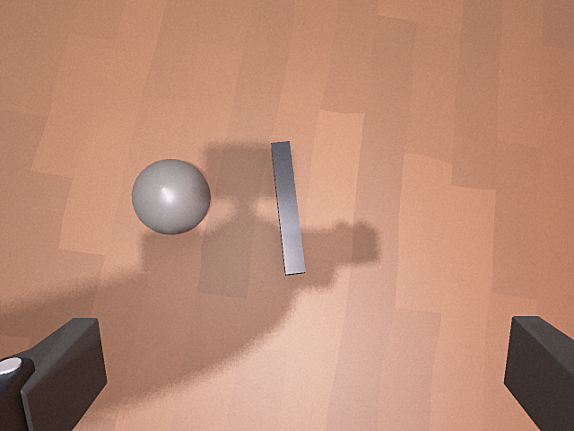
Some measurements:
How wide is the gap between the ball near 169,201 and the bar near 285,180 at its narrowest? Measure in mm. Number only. 60
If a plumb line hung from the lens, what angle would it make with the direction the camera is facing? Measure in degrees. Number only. 12
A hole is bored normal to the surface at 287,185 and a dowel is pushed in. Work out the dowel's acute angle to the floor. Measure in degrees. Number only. 90
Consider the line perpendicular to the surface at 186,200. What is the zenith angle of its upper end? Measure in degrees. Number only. 39
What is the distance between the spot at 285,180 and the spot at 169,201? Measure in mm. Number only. 110
